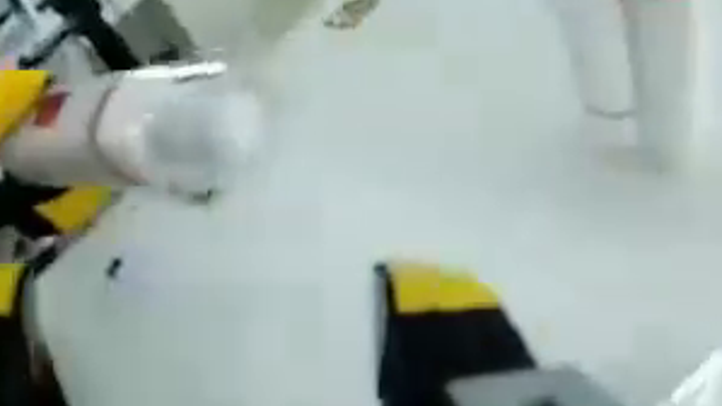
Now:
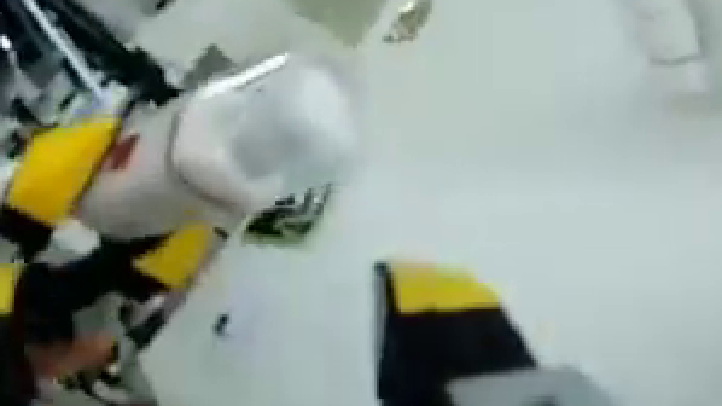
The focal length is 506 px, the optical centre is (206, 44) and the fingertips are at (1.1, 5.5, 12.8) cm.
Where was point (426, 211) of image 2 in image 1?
[333, 204]
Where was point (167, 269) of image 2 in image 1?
[65, 214]
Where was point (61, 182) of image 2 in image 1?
out of view
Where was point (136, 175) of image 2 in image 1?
[58, 137]
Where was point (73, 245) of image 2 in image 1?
out of view
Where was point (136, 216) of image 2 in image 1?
[50, 170]
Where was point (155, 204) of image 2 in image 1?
[71, 166]
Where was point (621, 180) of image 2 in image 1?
[532, 215]
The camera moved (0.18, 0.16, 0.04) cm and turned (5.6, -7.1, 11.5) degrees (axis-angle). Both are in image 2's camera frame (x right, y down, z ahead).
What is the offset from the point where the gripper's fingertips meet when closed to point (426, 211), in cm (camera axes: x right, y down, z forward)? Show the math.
In image 1: (333, 204)
Lens distortion: too large to triangulate
Depth: about 32.5 cm
Right of the camera: about 15.8 cm
Down from the camera: about 12.0 cm
Offset = (right, down, depth) - fingertips = (15.8, 12.0, 32.5) - (1.1, 5.5, 12.8) = (14.7, 6.5, 19.7) cm
Would the fingertips close on that exact spot? no
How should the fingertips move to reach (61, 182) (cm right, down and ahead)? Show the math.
In image 1: out of view, so can't triangulate
Depth: about 16.0 cm
Right of the camera: about -4.8 cm
Down from the camera: about 4.6 cm
Offset = (right, down, depth) - fingertips = (-4.8, 4.6, 16.0) - (1.1, 5.5, 12.8) = (-5.9, -0.9, 3.2) cm
Would the fingertips close on that exact spot? no
